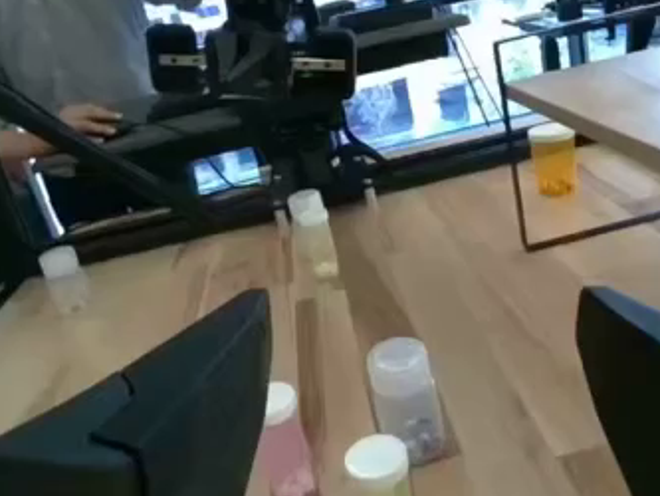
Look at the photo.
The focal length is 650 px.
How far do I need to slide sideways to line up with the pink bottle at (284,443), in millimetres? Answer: 55 mm left
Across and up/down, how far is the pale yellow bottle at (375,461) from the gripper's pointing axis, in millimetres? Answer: 10 mm left, then 134 mm down
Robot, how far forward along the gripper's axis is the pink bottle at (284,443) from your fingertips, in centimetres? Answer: 15.8 cm
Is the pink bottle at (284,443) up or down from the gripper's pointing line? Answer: down
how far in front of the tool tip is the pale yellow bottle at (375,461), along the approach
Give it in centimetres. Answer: 11.3 cm
